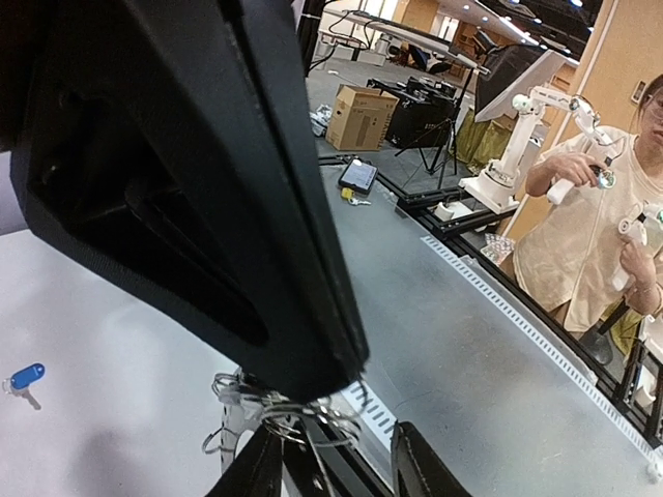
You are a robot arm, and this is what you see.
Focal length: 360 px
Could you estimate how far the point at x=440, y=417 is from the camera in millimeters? 409 millimeters
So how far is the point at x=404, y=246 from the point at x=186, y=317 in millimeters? 651 millimeters
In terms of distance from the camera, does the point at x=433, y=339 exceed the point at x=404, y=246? No
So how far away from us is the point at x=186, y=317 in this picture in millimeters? 63 millimeters
